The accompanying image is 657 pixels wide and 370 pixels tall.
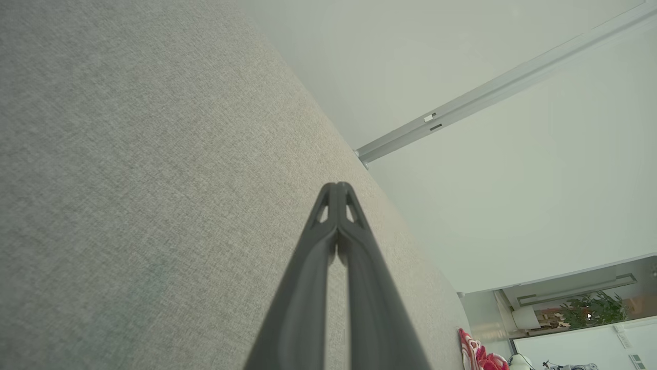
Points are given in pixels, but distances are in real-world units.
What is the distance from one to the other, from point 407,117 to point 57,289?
0.74 m

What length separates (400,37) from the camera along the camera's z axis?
57.7cm

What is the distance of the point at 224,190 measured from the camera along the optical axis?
18.0 centimetres

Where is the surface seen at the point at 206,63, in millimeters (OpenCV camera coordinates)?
(-107, -100, 215)

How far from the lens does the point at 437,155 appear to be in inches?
29.60

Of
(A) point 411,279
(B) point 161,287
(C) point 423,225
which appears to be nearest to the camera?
(B) point 161,287

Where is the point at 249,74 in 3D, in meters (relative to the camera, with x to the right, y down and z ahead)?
(-0.083, -0.109, 0.261)

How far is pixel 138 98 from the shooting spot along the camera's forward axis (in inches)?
6.10

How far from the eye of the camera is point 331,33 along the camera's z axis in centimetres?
59.6

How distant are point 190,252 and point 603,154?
958 mm

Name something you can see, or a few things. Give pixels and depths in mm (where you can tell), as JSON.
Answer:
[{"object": "garment", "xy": [480, 354], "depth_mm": 437}, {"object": "potted plant", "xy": [595, 308]}]

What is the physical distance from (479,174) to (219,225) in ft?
2.62

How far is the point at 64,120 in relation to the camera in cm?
12.0

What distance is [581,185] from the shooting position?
27.56 inches

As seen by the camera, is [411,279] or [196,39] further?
[411,279]

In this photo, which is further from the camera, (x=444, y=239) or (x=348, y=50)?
(x=444, y=239)

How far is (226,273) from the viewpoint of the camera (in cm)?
15.9

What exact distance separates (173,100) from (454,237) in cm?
98.9
